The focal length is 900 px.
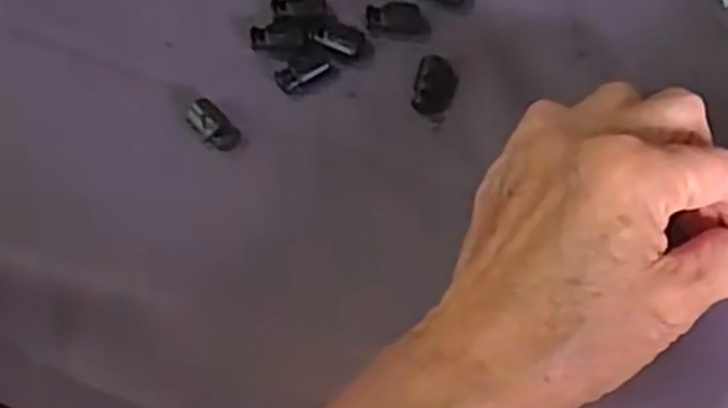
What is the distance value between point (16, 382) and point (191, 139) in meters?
0.114

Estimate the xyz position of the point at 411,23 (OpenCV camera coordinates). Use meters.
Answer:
(0.018, -0.069, 0.348)

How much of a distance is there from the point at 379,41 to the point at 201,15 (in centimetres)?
7.0

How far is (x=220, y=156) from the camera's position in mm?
333

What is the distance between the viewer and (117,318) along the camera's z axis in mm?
322

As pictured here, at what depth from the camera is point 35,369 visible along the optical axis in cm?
33.6

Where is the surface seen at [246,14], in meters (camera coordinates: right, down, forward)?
(-0.045, -0.073, 0.353)

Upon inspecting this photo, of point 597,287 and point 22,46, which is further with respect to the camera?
point 22,46

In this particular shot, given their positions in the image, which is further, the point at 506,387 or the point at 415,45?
the point at 415,45

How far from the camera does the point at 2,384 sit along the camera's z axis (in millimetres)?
349

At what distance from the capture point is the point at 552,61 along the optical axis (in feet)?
1.103

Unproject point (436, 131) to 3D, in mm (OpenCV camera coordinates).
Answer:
(27, -27, 332)

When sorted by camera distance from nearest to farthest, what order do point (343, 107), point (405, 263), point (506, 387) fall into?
point (506, 387), point (405, 263), point (343, 107)

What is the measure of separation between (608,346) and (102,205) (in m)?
0.189

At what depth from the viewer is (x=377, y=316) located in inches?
11.69

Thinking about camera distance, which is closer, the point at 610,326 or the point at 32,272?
the point at 610,326

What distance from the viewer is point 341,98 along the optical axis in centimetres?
33.9

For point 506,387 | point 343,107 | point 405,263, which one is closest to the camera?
point 506,387

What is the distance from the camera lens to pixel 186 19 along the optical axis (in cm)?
35.5

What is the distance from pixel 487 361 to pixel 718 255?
0.088 meters

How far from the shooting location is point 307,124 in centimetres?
33.6

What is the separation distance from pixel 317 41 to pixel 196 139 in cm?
5.9

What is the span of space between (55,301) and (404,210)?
0.130 meters
